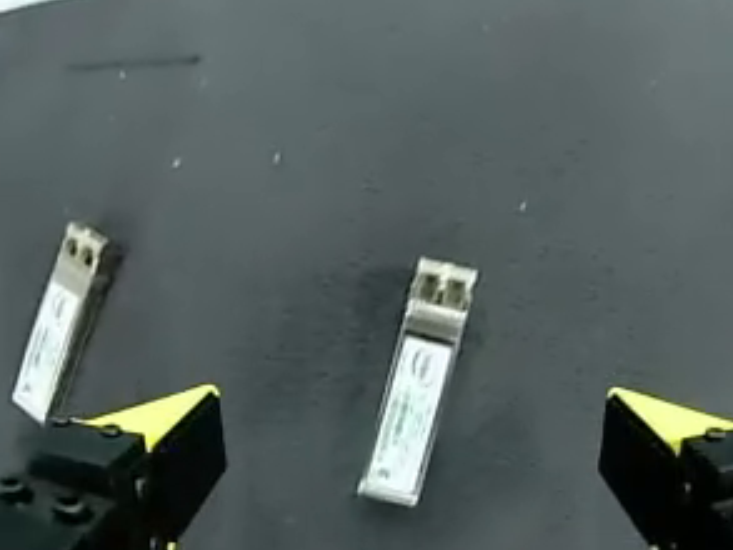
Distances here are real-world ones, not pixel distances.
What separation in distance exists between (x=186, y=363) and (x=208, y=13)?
0.104 meters

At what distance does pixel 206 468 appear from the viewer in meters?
0.102

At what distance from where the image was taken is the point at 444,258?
12.9 cm

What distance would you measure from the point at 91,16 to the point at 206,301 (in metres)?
0.110

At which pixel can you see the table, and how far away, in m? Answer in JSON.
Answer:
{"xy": [634, 41], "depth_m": 0.131}

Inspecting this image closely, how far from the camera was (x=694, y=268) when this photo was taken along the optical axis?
0.122 metres

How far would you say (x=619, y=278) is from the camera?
0.408ft

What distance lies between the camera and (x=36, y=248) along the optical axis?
0.139 metres

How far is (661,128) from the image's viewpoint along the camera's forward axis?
0.128 metres

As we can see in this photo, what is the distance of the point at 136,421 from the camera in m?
0.090

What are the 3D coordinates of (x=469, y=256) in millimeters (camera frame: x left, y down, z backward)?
(-25, -4, -129)

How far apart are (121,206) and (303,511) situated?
0.096 metres

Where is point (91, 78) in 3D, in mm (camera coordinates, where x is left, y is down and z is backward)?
(90, -60, -145)

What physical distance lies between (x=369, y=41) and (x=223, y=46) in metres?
0.044

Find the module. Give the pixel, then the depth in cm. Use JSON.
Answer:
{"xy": [421, 378], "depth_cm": 11.9}

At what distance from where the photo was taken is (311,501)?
125 millimetres
